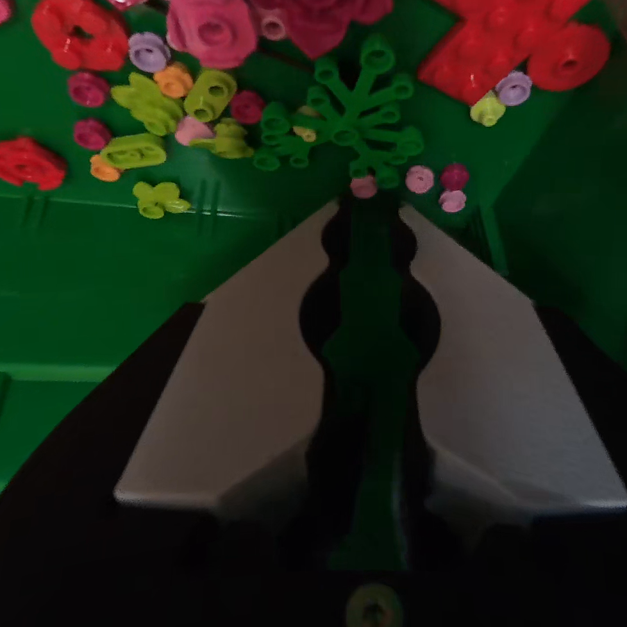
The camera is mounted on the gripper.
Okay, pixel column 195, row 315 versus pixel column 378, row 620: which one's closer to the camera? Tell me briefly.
I'd say pixel column 378, row 620.
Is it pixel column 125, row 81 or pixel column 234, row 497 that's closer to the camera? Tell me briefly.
Pixel column 234, row 497 is the nearer one.
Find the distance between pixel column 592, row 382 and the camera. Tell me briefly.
8 centimeters, roughly.
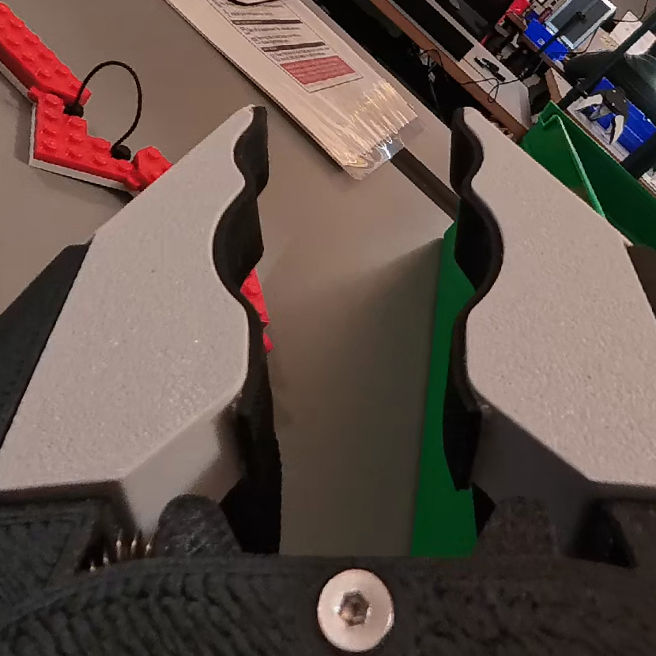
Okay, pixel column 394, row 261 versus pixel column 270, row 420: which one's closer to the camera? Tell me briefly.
I'd say pixel column 270, row 420.
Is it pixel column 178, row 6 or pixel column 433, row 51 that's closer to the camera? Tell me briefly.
Pixel column 178, row 6 is the nearer one.
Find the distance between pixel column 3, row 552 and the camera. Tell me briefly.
7 centimeters, roughly.
